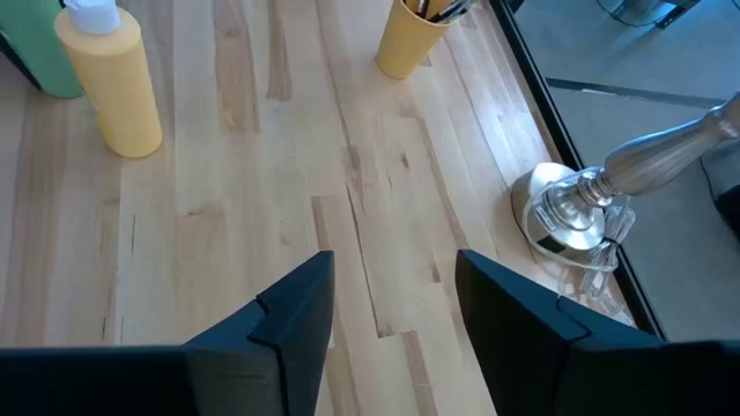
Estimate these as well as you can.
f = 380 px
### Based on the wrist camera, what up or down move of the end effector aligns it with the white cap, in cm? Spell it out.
Eight centimetres up

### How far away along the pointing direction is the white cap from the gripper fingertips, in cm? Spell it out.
Seventeen centimetres

